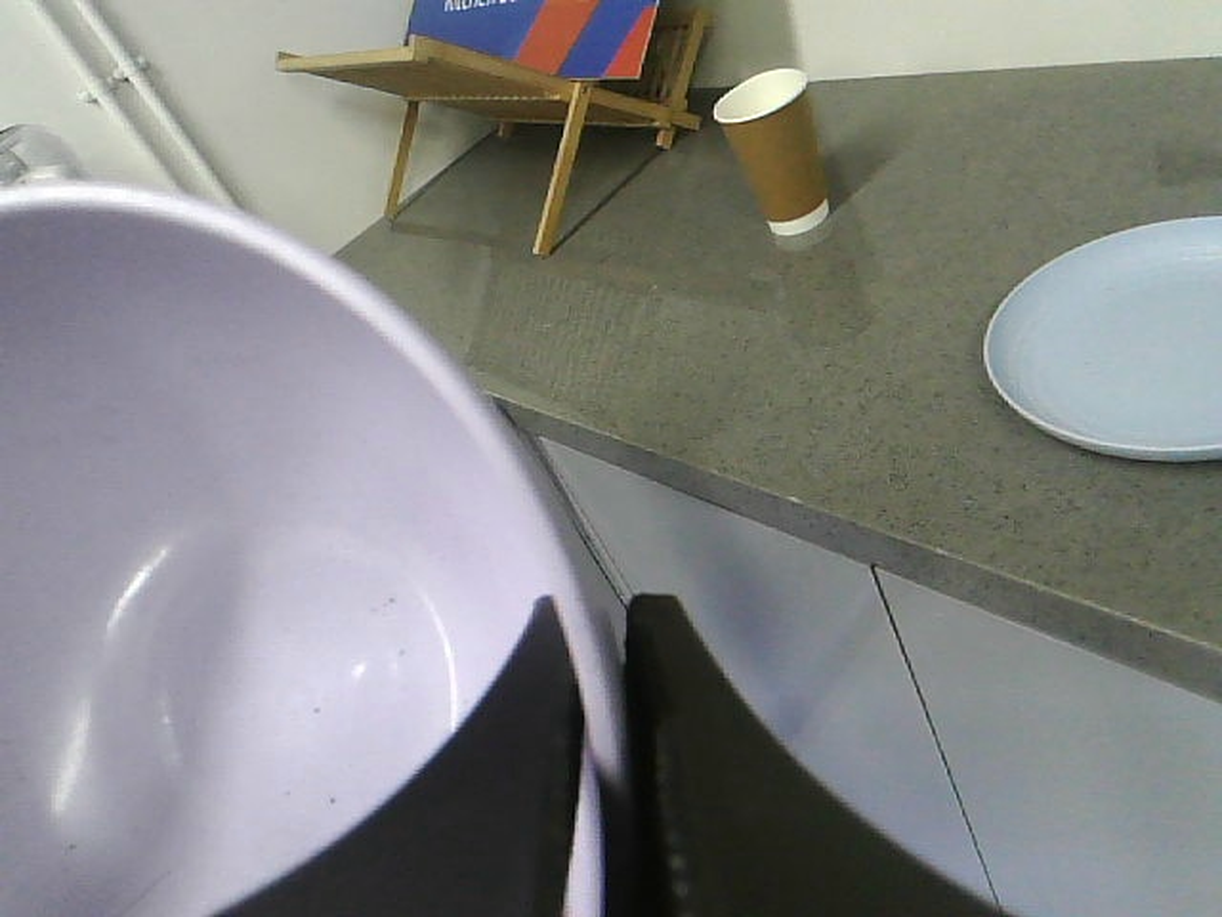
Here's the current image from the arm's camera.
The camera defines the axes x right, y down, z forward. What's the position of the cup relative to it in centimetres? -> [13.7, -29.5, 82.1]
